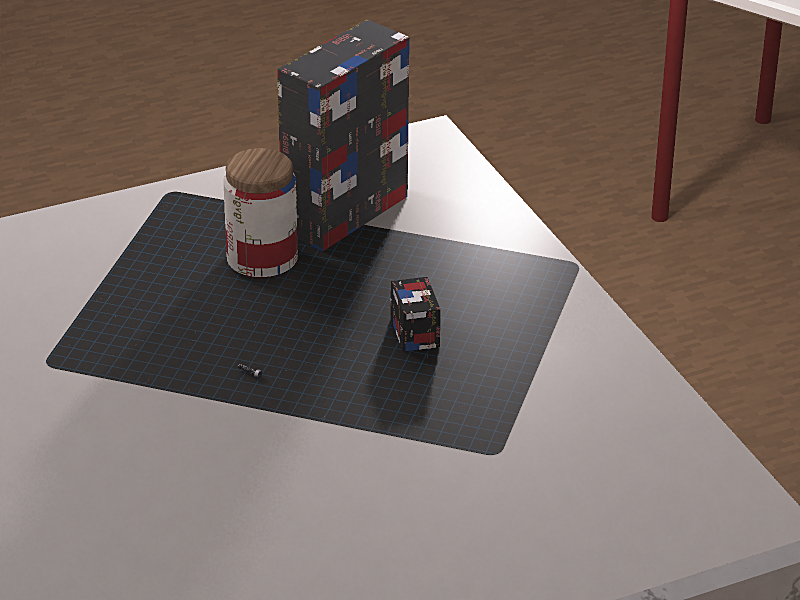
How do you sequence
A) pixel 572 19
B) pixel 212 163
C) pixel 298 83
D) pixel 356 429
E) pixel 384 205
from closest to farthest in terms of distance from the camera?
pixel 356 429 → pixel 298 83 → pixel 384 205 → pixel 212 163 → pixel 572 19

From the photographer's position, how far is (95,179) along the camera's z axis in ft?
12.616

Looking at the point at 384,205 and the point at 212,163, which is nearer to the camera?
the point at 384,205

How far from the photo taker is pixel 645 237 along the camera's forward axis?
3.715 metres

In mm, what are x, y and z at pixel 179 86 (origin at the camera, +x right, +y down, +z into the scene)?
(-400, -387, 4100)

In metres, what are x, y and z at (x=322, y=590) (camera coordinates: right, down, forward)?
(-0.072, 0.271, 2.111)

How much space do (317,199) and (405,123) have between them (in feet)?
0.489

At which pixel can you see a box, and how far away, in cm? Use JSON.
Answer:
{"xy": [346, 130], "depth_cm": 250.7}

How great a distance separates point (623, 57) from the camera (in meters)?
4.198

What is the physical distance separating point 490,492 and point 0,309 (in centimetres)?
60.6

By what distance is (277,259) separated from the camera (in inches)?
98.56

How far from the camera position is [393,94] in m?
2.551

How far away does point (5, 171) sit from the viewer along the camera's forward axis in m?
3.864

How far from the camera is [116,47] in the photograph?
165.94 inches

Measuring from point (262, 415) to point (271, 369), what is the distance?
0.077 m

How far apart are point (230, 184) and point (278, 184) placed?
5.4 centimetres

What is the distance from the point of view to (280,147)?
2.528m

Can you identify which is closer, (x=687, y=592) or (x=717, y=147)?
(x=687, y=592)
